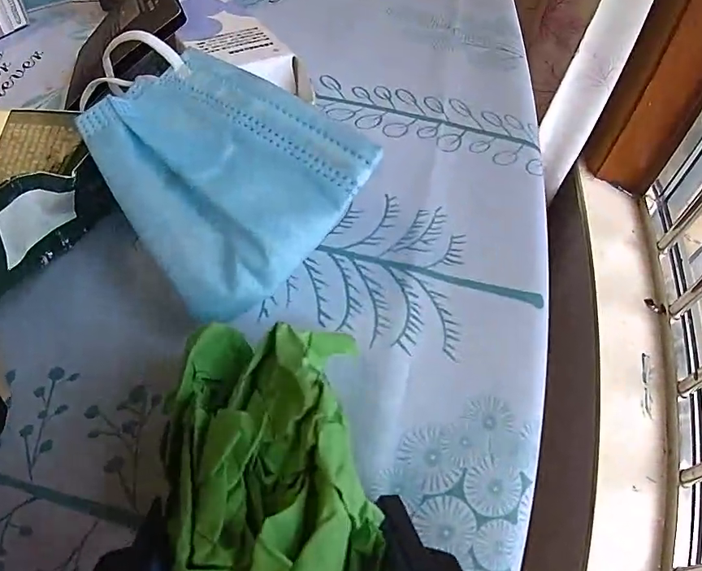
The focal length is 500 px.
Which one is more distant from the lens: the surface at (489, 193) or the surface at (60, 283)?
The surface at (489, 193)

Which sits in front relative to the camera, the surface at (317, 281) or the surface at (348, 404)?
The surface at (348, 404)

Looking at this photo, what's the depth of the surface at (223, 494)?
About 3.5 inches

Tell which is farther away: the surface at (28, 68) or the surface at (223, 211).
The surface at (28, 68)

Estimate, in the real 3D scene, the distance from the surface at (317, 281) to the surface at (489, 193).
About 3.2 inches

